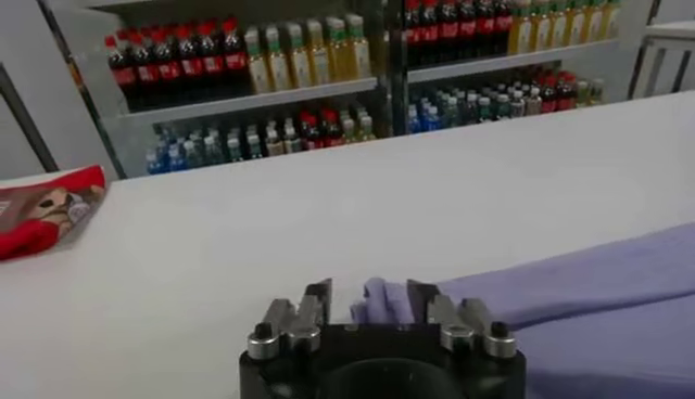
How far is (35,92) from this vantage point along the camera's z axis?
166.0cm

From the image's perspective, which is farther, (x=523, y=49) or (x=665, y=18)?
(x=665, y=18)

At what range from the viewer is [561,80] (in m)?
1.456

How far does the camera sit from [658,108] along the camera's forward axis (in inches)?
21.64

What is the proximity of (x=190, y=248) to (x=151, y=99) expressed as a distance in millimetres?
1058

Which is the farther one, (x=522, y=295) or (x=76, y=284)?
(x=76, y=284)

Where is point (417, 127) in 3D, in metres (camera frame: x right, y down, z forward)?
(0.271, -0.302, 1.390)

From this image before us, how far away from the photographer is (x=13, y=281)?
344 millimetres

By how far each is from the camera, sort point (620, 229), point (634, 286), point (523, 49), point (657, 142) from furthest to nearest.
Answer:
point (523, 49) > point (657, 142) > point (620, 229) > point (634, 286)

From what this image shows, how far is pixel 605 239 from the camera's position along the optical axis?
0.309 m

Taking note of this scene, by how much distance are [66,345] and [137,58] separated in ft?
3.712

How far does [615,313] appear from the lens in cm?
24.4

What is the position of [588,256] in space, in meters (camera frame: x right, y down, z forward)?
(0.197, 0.042, 0.292)

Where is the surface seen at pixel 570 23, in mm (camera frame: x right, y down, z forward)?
(843, -687, 1339)

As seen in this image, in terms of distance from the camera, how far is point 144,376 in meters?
0.240

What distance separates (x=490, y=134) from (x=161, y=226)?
0.462 metres

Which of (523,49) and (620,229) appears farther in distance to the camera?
(523,49)

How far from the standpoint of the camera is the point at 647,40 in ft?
4.165

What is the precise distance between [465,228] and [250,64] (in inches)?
42.88

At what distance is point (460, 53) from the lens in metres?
1.340

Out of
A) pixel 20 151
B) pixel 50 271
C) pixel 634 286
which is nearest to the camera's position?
pixel 634 286

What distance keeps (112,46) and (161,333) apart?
3.928ft

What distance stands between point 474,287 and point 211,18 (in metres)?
1.455
